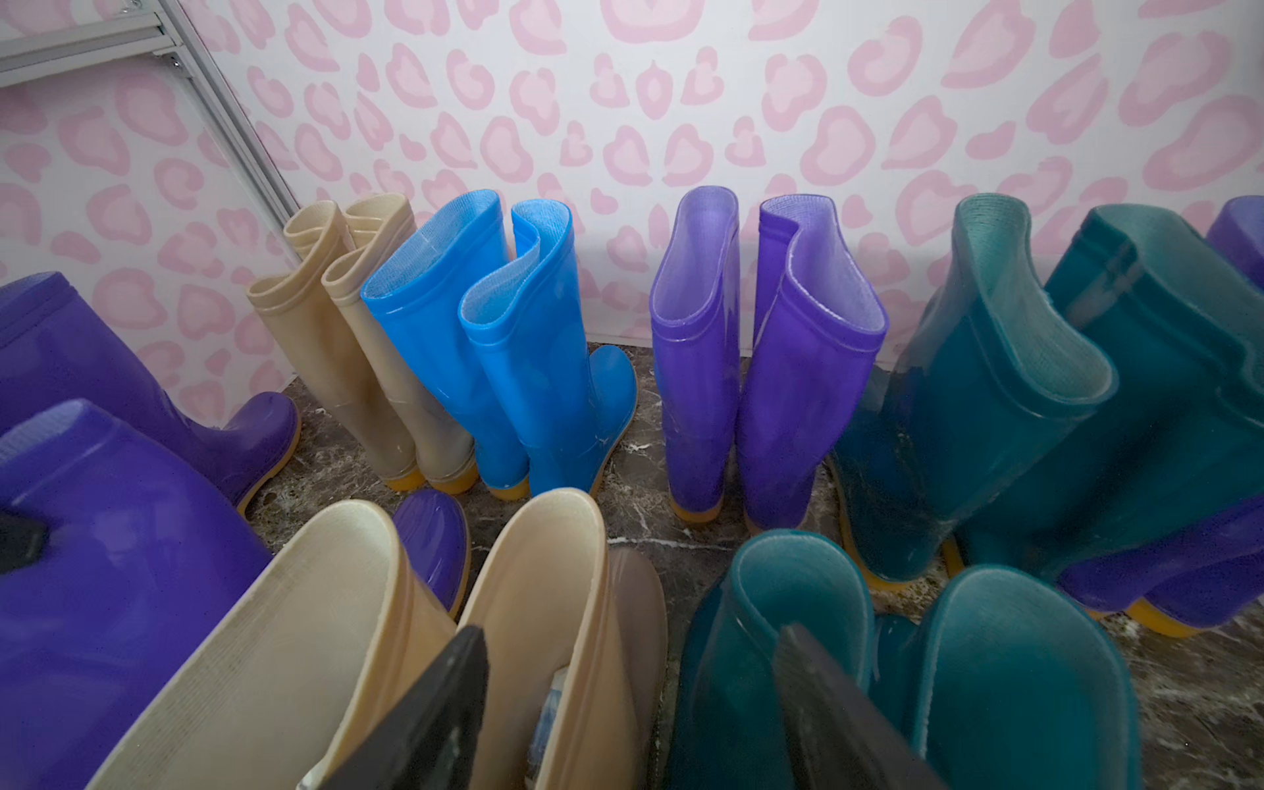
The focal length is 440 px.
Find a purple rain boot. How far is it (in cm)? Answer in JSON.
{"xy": [695, 284], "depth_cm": 27.3}
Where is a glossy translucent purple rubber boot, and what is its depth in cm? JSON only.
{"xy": [151, 557], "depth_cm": 19.3}
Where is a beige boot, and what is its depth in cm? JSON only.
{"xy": [379, 218], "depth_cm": 39.8}
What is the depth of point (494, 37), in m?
0.482
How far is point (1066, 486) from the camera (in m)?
0.283
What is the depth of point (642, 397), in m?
0.591
